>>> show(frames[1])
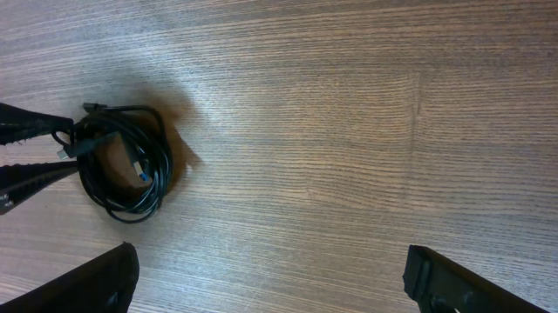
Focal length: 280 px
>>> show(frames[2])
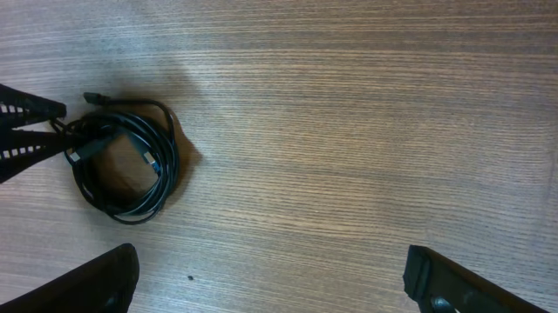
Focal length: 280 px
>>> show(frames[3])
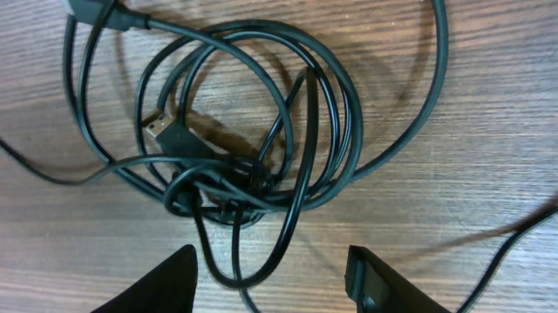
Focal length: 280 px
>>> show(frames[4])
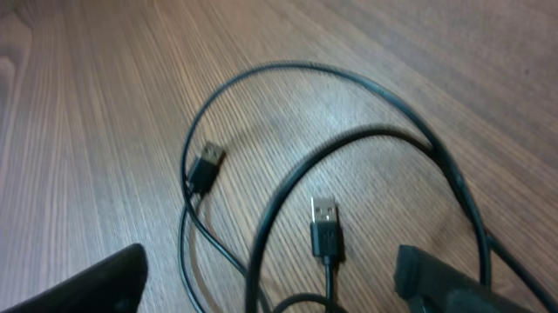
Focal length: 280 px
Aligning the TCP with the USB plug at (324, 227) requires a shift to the right.
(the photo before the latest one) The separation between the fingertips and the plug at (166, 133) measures 7.9 centimeters.
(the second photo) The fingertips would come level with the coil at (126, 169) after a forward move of 16.6 centimeters.
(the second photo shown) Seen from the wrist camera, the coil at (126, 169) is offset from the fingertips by 14.4 centimeters left.
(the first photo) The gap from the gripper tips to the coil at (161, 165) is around 18.6 centimeters.
